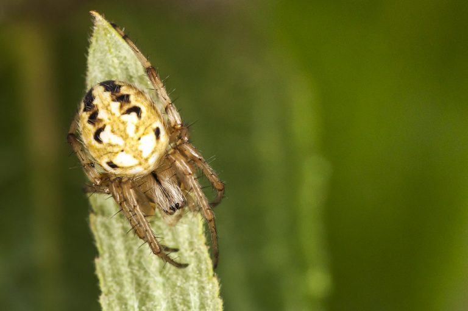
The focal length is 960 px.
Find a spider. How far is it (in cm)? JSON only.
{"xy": [142, 155], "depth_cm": 5.7}
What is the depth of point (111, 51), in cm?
5.2
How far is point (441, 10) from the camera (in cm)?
6.8
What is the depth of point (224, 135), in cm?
6.2
